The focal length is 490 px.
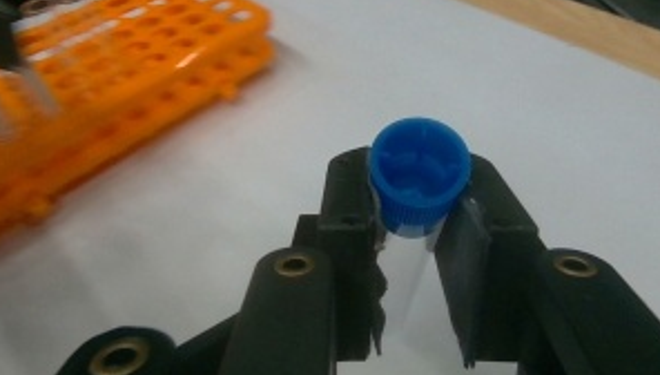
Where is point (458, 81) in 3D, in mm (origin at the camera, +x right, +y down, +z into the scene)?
(92, -76, 341)

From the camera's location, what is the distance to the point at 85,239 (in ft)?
0.931

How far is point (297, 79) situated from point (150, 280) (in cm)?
17.8

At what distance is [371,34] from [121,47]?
7.35 inches

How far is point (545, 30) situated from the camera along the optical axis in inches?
16.01

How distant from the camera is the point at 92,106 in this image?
0.939ft

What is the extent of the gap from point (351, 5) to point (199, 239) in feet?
0.843

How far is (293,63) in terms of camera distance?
14.74 inches

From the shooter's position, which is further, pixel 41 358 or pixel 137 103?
pixel 137 103

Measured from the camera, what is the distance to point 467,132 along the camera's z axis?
12.15 inches

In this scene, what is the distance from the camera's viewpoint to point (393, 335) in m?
0.228

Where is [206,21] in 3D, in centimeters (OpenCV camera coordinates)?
(-8.5, -11.5, 33.5)

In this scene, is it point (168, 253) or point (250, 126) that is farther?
point (250, 126)

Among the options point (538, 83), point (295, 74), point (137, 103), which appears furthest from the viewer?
point (295, 74)

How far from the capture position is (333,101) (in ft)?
1.119

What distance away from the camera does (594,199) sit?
0.867 ft

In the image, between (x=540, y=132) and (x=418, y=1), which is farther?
(x=418, y=1)

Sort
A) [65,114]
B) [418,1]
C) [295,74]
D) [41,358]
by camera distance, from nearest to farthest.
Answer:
[41,358], [65,114], [295,74], [418,1]

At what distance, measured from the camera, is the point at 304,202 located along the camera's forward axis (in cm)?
28.5

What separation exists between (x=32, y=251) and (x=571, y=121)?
33.4 centimetres

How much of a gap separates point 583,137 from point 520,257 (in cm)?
26.2

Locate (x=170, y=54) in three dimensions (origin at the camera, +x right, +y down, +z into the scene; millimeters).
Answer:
(-101, -85, 312)
